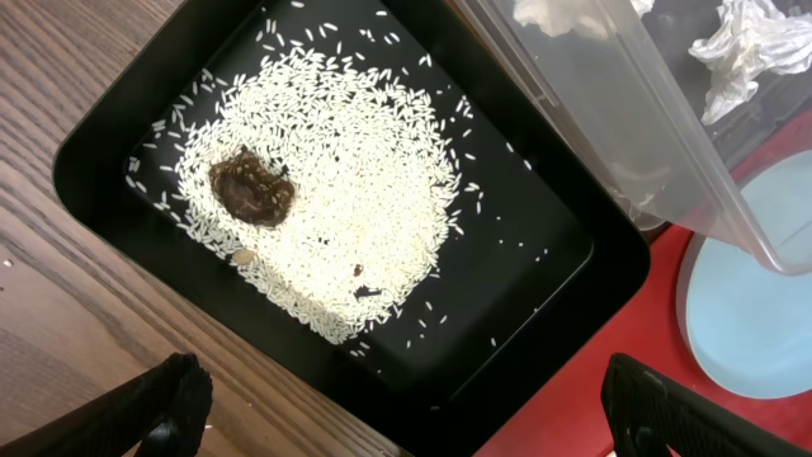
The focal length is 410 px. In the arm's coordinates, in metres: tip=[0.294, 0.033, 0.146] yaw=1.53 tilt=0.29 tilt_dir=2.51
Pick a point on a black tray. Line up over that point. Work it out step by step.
Black tray: at (452, 385)
Going straight down, the gripper lands at: (363, 232)
Offset right in the image ≈ 0.059 m
Offset up in the image ≈ -0.111 m
Image right, in the arm's axes = (cos(yaw), sin(yaw)) = (cos(1.53), sin(1.53)) = (0.041, 0.999)
Image up, in the arm's axes = (-sin(yaw), cos(yaw)) = (-0.999, 0.041)
Move = offset right × image right + offset up × image up = 0.059 × (0.041, 0.999) + (-0.111) × (-0.999, 0.041) = (0.113, 0.054) m
Goal = tip + move = (0.294, 0.033) + (0.113, 0.054) = (0.407, 0.087) m
Length of the move = √(0.113² + 0.054²) = 0.125 m
Lined up before the move (within 0.02 m)? 0.125 ≥ 0.02, so no
